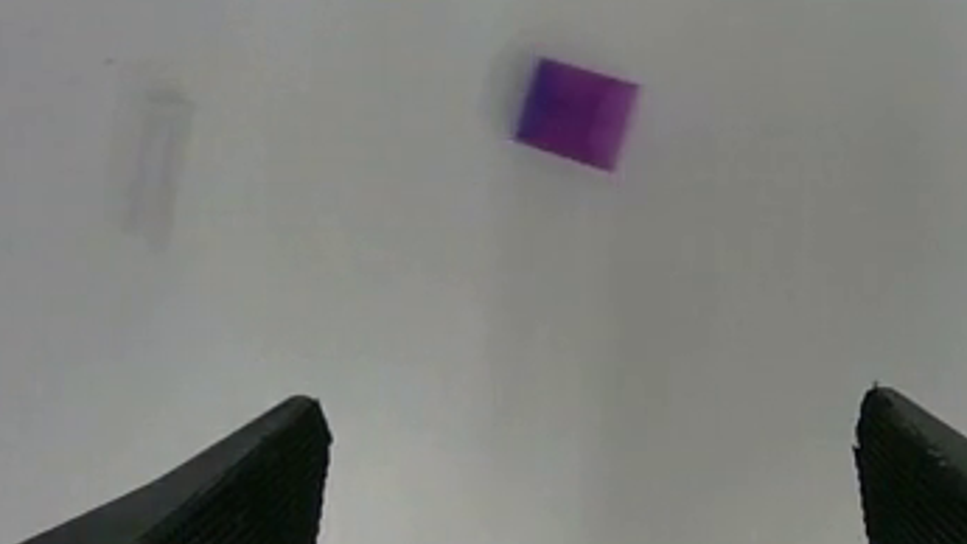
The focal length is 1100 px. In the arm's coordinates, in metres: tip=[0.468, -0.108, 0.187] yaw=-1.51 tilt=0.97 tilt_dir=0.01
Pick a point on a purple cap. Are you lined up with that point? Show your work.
Purple cap: pixel (581, 113)
Spot straight below the gripper: (550, 395)
Gap right in the picture ≈ 0.009 m
Gap up in the picture ≈ 0.081 m
Picture right, in the arm's axes = (cos(yaw), sin(yaw)) = (cos(-1.51), sin(-1.51)) = (0.061, -0.998)
Picture up, in the arm's axes = (-sin(yaw), cos(yaw)) = (0.998, 0.061)
Move = gap right * picture right + gap up * picture up = 0.009 * (0.061, -0.998) + 0.081 * (0.998, 0.061) = (0.081, -0.004) m
New position = tip + move = (0.468, -0.108) + (0.081, -0.004) = (0.549, -0.112) m
Length of the move = sqrt(0.081^2 + (-0.004)^2) = 0.081 m
Lined up (within 0.02 m)? 0.081 >= 0.02, so no
